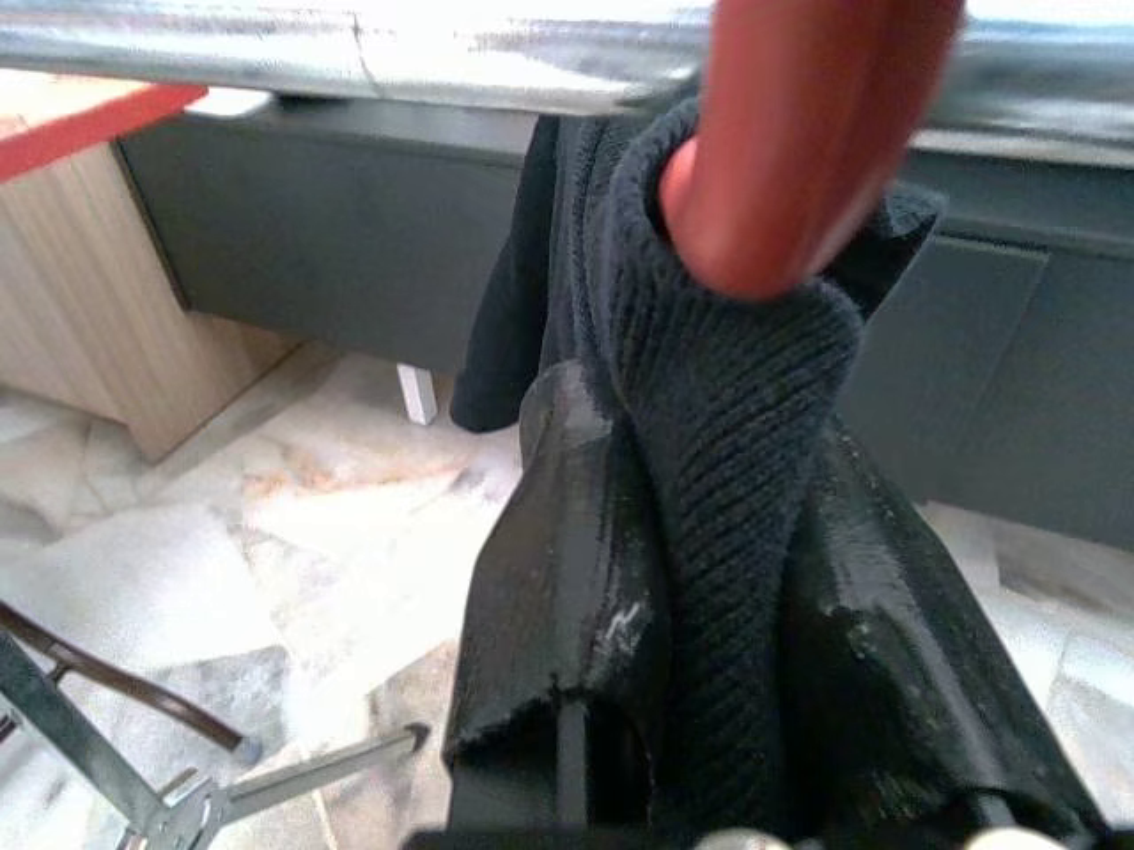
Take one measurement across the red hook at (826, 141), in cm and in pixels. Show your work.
True size ≈ 2.0 cm
Edge pixels: (700, 102), (897, 163)
Size in pixels = √((897 - 700)² + (163 - 102)²) = 206 px
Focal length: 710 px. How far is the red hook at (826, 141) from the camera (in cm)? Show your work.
Depth = focal length × true size / size in pixels = 710 × 2.0 / 206 = 6.9 cm
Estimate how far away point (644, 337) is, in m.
0.064
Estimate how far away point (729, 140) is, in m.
0.069
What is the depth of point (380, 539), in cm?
105.8
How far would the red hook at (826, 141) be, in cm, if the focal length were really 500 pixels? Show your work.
Depth = focal length × true size / size in pixels = 500 × 2.0 / 206 = 4.9 cm
